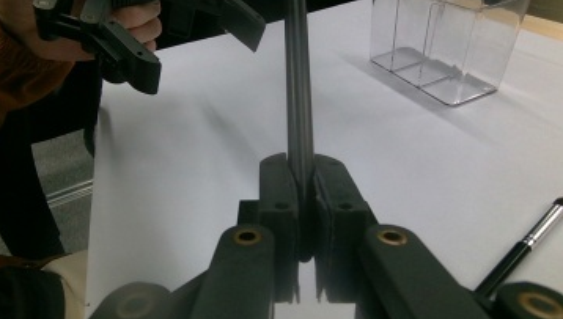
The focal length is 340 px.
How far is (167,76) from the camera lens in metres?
0.436

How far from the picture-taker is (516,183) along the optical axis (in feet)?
0.773

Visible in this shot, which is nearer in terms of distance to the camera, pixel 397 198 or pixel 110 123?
pixel 397 198

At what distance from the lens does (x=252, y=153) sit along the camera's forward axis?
29.2 cm

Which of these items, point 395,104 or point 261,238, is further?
point 395,104

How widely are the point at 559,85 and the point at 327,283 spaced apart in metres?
0.351

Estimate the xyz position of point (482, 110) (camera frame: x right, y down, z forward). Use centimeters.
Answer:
(17.4, -4.2, 30.2)

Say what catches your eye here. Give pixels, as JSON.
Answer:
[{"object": "thin dark makeup brush", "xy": [298, 68]}, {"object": "clear plastic divided organizer", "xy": [452, 36]}]

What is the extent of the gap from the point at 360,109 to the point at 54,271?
1.150 ft

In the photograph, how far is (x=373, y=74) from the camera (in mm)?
373

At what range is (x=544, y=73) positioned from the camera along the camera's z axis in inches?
13.23

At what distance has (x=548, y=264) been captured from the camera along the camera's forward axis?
7.45 inches

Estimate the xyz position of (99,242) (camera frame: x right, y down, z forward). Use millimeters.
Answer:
(-128, 59, 234)

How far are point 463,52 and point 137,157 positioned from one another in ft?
0.954

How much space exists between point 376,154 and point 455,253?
9.7 centimetres

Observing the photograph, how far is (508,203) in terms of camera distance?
0.223 metres

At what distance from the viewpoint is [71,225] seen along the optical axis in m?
1.135

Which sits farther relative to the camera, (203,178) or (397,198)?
(203,178)
